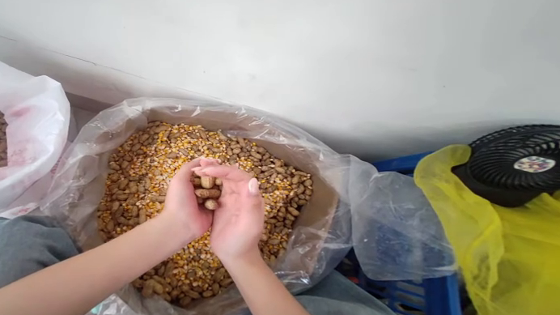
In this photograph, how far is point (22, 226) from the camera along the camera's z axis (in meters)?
0.191

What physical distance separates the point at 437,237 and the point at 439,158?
15.9cm

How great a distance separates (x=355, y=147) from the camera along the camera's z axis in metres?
0.634

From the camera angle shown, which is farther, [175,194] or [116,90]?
[116,90]

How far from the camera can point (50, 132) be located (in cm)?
29.7

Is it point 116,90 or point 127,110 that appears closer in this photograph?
point 127,110

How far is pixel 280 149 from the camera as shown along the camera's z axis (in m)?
0.587

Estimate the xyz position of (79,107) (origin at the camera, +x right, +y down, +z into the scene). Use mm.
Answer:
(-523, -179, 551)

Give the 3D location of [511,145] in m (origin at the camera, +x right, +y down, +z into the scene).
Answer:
(0.329, -0.027, 0.521)

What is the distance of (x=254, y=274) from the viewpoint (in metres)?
0.235

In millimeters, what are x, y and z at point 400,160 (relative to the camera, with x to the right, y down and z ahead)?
(225, 6, 621)

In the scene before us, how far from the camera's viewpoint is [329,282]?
1.582ft

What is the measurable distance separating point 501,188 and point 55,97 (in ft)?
2.488

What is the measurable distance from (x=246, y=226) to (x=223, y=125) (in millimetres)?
378

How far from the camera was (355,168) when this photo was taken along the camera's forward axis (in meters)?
0.483

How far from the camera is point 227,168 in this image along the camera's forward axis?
0.744 feet

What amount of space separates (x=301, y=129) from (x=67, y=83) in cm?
52.4

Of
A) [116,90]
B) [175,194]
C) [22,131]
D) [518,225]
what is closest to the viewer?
[175,194]

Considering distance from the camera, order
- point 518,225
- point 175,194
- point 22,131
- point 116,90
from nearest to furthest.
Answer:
point 175,194 < point 22,131 < point 116,90 < point 518,225

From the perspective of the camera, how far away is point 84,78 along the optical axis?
1.397 feet

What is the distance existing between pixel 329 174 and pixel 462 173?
19.4cm

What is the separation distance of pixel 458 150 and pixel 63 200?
0.634 m
